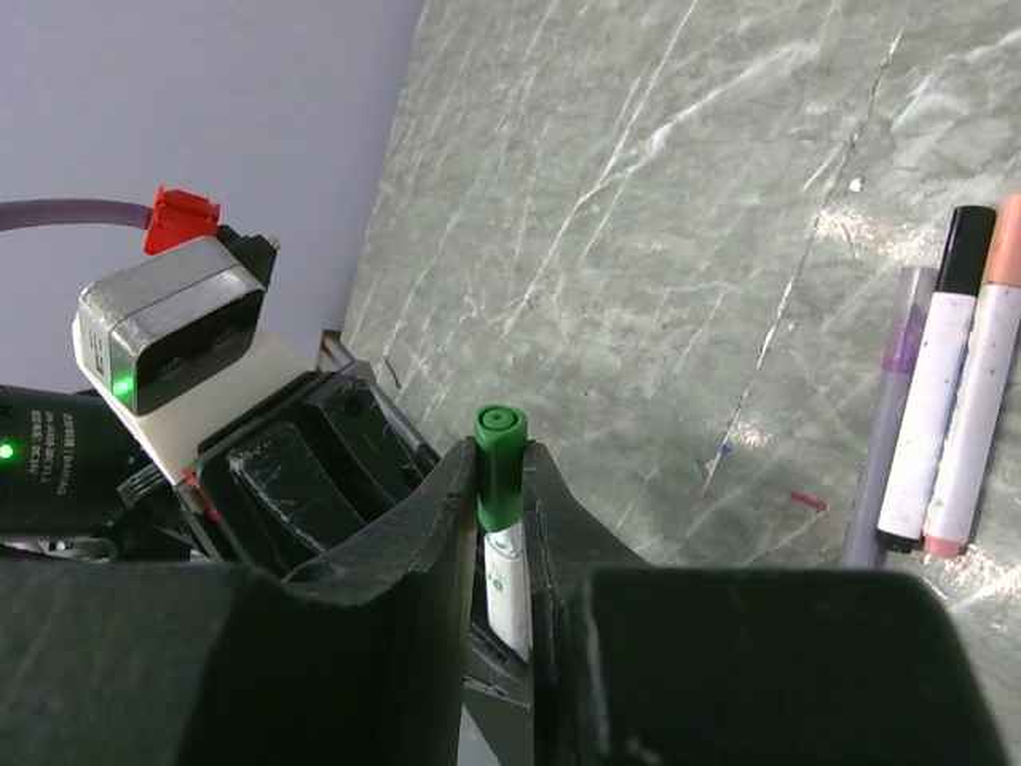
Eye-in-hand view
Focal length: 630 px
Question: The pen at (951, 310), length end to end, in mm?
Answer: 122 millimetres

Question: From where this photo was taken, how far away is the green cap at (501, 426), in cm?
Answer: 13.8 centimetres

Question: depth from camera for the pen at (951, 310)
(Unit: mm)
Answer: 212 millimetres

